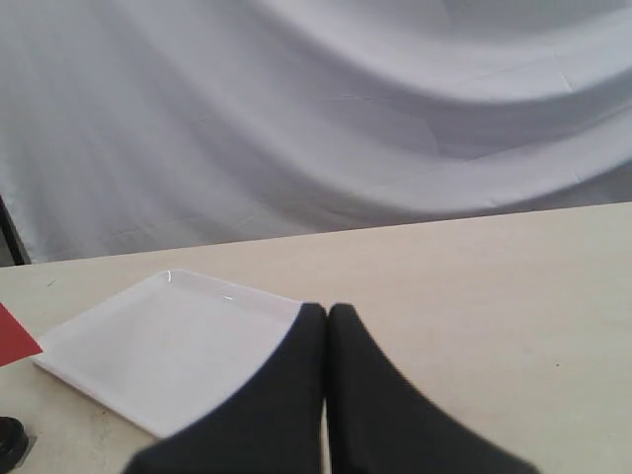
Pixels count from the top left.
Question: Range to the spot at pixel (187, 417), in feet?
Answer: 1.3 ft.

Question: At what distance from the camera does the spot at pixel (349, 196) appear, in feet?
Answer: 4.3 ft.

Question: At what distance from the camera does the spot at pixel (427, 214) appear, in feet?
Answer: 4.4 ft.

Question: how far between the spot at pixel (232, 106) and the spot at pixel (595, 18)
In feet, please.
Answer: 3.0 ft.

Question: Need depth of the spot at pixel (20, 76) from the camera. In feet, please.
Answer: 3.9 ft.

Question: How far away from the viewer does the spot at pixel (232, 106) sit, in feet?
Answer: 3.9 ft.

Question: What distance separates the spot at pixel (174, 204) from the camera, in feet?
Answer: 4.3 ft.

